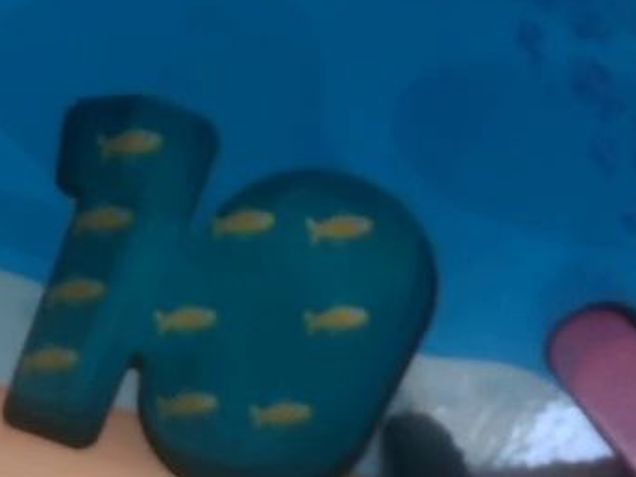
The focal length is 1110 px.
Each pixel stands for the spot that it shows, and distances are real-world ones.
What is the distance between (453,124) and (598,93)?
1.4 cm

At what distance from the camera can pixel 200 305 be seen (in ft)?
0.381

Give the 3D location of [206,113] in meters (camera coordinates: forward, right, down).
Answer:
(0.111, -0.011, -0.012)

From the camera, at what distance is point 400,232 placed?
0.115 meters

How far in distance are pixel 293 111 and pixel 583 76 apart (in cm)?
2.8

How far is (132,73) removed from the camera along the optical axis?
10.9 cm

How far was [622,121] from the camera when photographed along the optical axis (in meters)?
0.113

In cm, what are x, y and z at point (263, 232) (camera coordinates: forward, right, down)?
(11.4, -0.6, -0.1)

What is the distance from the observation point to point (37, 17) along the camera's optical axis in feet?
0.351

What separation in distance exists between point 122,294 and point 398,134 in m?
0.033

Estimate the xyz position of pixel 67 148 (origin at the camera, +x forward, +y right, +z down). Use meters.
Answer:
(0.111, -0.025, -0.009)

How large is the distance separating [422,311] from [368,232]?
0.034ft

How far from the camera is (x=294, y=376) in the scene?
0.119 meters

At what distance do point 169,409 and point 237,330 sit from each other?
0.012 m

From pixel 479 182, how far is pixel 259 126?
0.075 feet

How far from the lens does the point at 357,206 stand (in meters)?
0.114

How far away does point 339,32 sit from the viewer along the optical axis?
0.358 feet

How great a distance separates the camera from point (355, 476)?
0.123 meters
